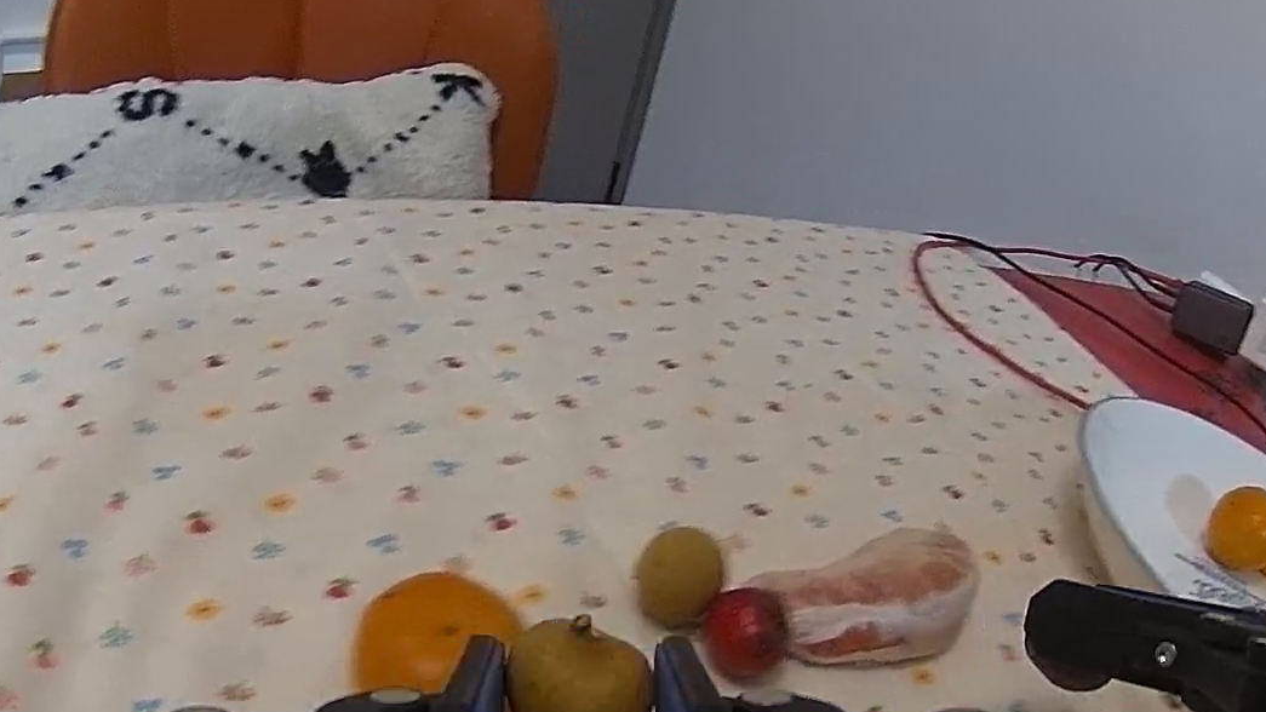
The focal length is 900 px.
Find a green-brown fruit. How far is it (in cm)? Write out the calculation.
Location: (680, 567)
Endpoints: (646, 615), (709, 534)
Span in pixels = √((709 − 646)² + (615 − 534)²) = 103 px
True span ≈ 2.8 cm
Depth = focal length × true span ÷ span in pixels = 900 × 2.8 ÷ 103 = 24.5 cm
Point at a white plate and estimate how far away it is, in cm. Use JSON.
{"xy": [1157, 469], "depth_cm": 35.8}
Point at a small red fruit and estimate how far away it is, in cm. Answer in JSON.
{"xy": [748, 632], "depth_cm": 22.5}
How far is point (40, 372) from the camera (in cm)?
27.1
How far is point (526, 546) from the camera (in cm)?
26.0
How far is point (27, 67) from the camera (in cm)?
132.8
